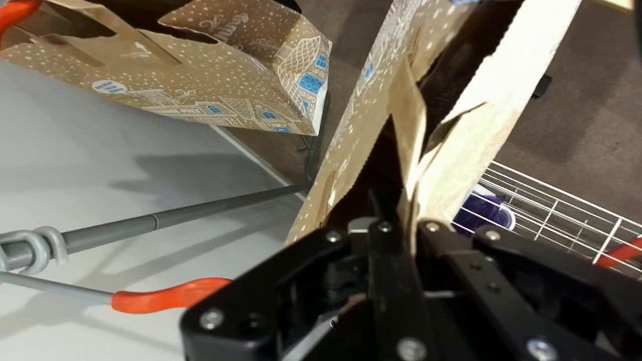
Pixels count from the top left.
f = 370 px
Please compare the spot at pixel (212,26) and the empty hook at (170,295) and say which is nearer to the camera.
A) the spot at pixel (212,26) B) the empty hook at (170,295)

B

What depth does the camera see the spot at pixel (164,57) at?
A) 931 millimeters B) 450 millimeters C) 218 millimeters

B

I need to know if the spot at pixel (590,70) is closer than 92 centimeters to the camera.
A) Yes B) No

B

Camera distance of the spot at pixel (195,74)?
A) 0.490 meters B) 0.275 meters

A

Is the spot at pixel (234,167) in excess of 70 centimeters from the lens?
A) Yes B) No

A

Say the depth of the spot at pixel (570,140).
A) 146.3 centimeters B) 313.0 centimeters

A

